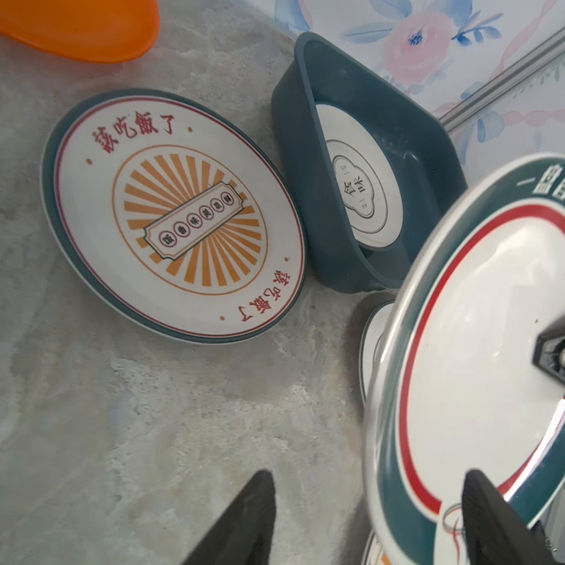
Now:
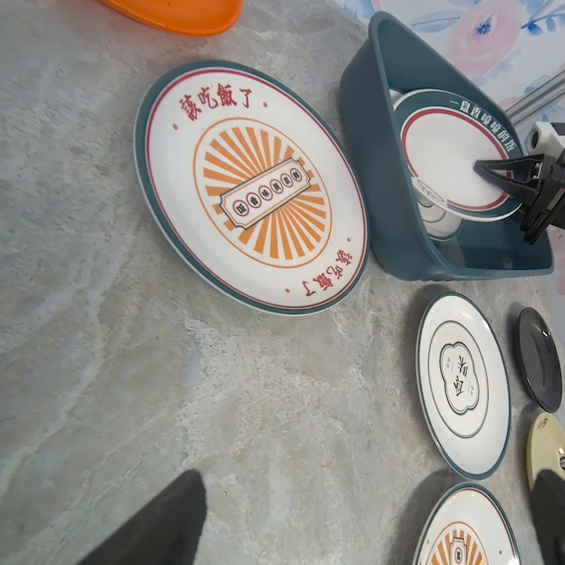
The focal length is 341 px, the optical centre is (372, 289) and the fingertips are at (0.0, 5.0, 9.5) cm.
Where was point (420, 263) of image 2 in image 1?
[360, 276]
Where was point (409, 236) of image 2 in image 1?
[345, 251]
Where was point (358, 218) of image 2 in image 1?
[295, 237]
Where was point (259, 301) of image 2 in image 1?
[190, 333]
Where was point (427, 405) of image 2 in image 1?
[371, 412]
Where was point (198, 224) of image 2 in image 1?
[119, 260]
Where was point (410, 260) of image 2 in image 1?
[349, 273]
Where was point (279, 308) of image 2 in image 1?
[212, 338]
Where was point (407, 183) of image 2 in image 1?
[338, 199]
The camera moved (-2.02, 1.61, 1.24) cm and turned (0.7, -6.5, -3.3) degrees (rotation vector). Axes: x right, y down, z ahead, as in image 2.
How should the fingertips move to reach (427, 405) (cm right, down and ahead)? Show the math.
Same point in image 1: (371, 412)
Lens distortion: small
Without the rotation = (371, 412) rotated by (-0.7, 6.5, 3.3) degrees = (403, 418)
Shift in x = 403 - 427 = -24 px
Pixels from centre = 403 - 372 = 31 px
Depth = (focal length * move right - pixels from centre * move ahead) / shift = (341 * (-2.02) - 31 * 1.24) / (-24) = (-688.82 - 38.44) / (-24) = -727.26 / (-24) = 30.3 cm
Right of the camera ~ 4.9 cm
Down from the camera ~ 9.6 cm
Offset = (right, down, depth) - fingertips = (4.9, 9.6, 30.3) - (0.0, 5.0, 9.5) = (4.9, 4.6, 20.8) cm
Between the fingers? no
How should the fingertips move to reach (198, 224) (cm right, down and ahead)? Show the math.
Same point in image 1: (119, 260)
Lens distortion: small, but non-square pixels can throw off triangulation
Depth ~ 21.6 cm
Right of the camera ~ -11.0 cm
Down from the camera ~ -3.9 cm
Offset = (right, down, depth) - fingertips = (-11.0, -3.9, 21.6) - (0.0, 5.0, 9.5) = (-11.0, -8.9, 12.1) cm
Between the fingers? no
